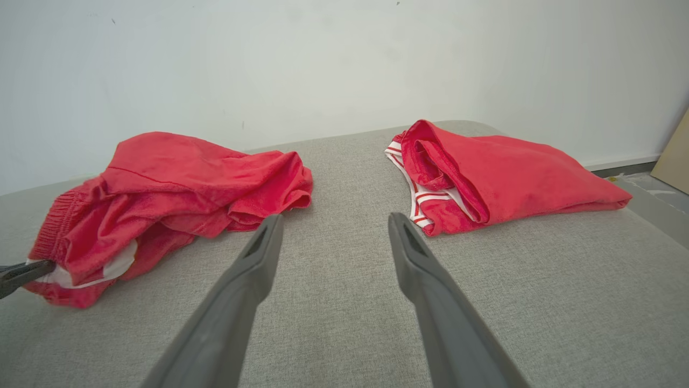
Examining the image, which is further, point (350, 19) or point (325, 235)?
point (350, 19)

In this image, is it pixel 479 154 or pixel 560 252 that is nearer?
pixel 560 252

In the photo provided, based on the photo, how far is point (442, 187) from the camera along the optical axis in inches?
10.40

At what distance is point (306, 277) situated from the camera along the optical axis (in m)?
0.22

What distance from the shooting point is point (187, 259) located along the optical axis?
25.2 cm

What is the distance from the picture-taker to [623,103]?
697 millimetres

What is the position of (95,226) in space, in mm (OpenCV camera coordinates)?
(-199, 10, 202)

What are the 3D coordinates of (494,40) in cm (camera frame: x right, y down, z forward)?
(33.9, -39.3, 58.3)

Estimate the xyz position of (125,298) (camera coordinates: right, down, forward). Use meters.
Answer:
(-0.193, 0.075, 0.225)

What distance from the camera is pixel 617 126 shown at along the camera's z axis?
0.74m

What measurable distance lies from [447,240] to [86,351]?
309 millimetres

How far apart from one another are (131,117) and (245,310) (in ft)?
2.39

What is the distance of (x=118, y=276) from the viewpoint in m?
0.21

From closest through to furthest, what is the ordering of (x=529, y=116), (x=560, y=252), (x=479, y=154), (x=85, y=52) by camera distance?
(x=560, y=252), (x=479, y=154), (x=85, y=52), (x=529, y=116)

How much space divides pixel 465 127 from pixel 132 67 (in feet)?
2.25

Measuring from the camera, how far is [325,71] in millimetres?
586

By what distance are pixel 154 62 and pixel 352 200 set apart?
560mm

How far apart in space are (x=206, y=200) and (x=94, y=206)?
0.08 meters

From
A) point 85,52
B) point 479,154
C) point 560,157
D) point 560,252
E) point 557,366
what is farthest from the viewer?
point 85,52

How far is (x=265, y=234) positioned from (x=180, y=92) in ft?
2.10

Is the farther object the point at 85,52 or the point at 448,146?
the point at 85,52

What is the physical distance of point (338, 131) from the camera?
2.165ft

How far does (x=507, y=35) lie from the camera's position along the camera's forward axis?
1.906 ft
